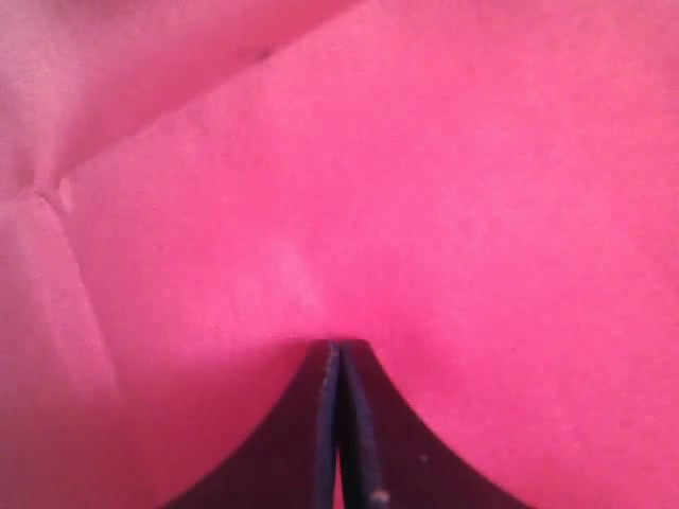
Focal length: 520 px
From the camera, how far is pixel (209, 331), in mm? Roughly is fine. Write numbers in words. One hundred twenty-four millimetres
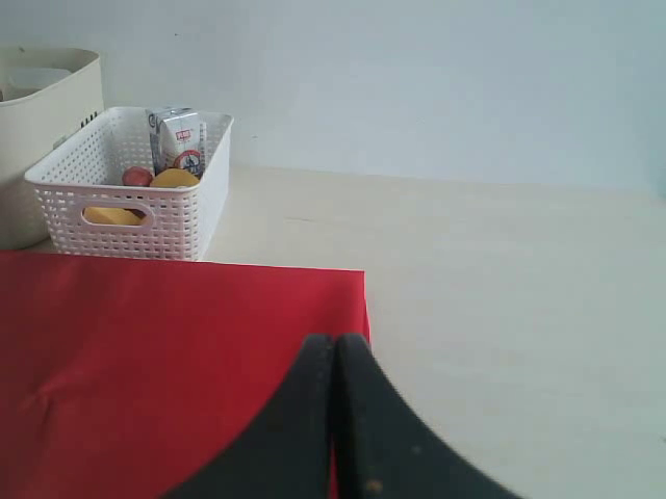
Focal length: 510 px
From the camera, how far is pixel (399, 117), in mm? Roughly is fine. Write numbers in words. Six hundred fifty-eight millimetres
